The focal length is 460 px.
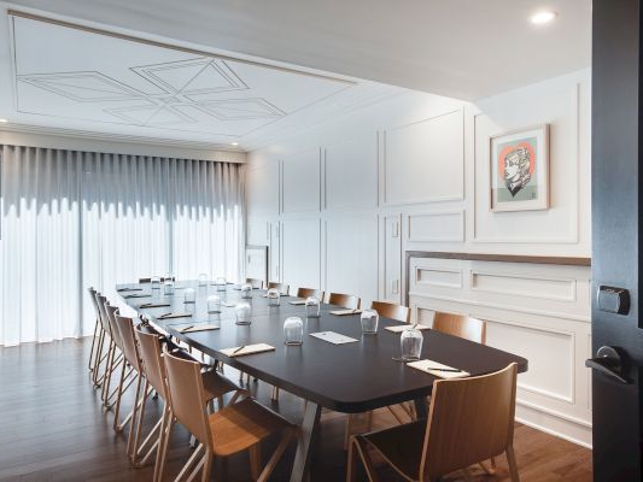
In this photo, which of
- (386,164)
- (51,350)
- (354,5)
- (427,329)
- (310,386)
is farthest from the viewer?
(51,350)

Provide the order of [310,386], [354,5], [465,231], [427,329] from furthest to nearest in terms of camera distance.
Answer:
[465,231] → [427,329] → [354,5] → [310,386]

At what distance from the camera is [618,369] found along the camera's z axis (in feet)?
3.81

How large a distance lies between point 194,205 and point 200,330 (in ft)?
15.7

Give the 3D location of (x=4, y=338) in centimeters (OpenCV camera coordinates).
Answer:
(-406, 124, 579)

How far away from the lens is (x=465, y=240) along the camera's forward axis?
12.9ft

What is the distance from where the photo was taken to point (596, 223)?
125 centimetres

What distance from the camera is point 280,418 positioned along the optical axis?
218 cm

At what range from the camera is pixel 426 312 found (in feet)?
14.1

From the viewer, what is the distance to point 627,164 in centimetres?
115

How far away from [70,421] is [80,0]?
113 inches

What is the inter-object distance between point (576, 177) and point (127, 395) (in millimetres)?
3935

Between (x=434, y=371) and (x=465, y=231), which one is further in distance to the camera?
(x=465, y=231)

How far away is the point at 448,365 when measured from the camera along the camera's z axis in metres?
2.03

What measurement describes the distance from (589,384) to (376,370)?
1.96 metres

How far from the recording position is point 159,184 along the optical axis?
271 inches

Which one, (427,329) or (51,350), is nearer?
(427,329)

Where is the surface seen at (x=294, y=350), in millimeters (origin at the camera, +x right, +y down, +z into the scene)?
(-132, 541, 2279)

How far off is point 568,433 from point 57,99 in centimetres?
541

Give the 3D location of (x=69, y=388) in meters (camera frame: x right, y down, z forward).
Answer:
(-2.29, 1.34, 4.13)

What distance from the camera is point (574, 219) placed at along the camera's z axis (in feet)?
10.4

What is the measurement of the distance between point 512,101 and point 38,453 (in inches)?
162

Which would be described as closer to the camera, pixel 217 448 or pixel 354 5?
pixel 217 448
